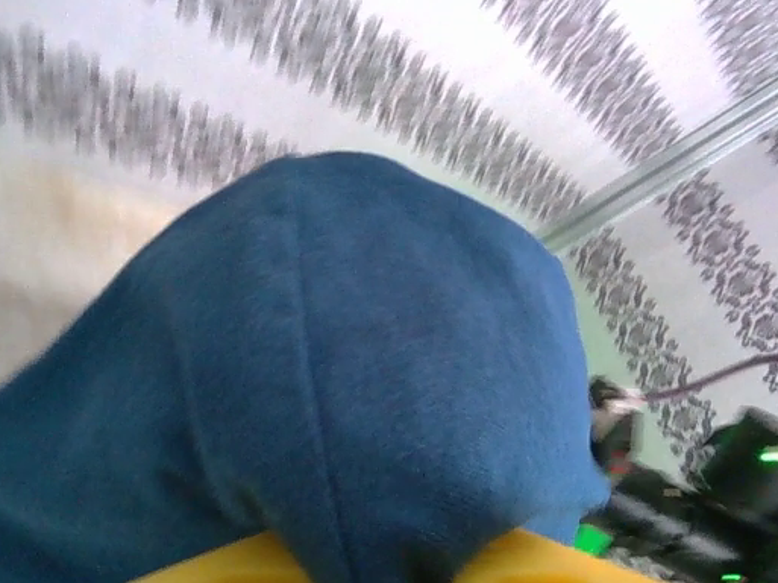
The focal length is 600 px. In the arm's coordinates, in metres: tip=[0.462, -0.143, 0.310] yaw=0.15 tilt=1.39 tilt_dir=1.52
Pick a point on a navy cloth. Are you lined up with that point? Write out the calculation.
Navy cloth: at (335, 362)
Spot straight below the gripper: (400, 538)
Offset right in the image ≈ -0.030 m
Offset up in the image ≈ 0.007 m
Image right, in the arm's axes = (cos(yaw), sin(yaw)) = (cos(0.15), sin(0.15)) = (0.989, 0.149)
Image up, in the arm's axes = (-sin(yaw), cos(yaw)) = (-0.149, 0.989)
Move = offset right × image right + offset up × image up = -0.030 × (0.989, 0.149) + 0.007 × (-0.149, 0.989) = (-0.031, 0.002) m
Target = tip + move = (0.462, -0.143) + (-0.031, 0.002) = (0.431, -0.141) m
Length of the move = √((-0.031)² + 0.002²) = 0.031 m
Lined up (within 0.02 m)? 0.031 ≥ 0.02, so no
